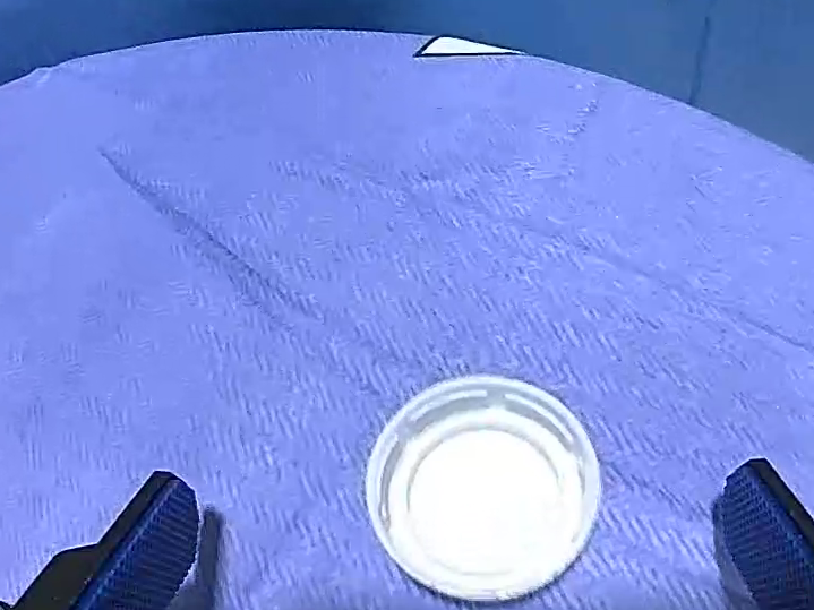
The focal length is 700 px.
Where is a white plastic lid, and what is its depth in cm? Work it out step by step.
Location: (481, 478)
Edges: (370, 455), (595, 521)
Size in the image = √((595 − 370)² + (521 − 455)²) = 234 px
Actual size ≈ 4.0 cm
Distance from the camera = focal length × actual size / size in the image = 700 × 4.0 / 234 = 12.0 cm
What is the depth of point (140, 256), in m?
0.163
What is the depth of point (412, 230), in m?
0.162
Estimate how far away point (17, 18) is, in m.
0.230
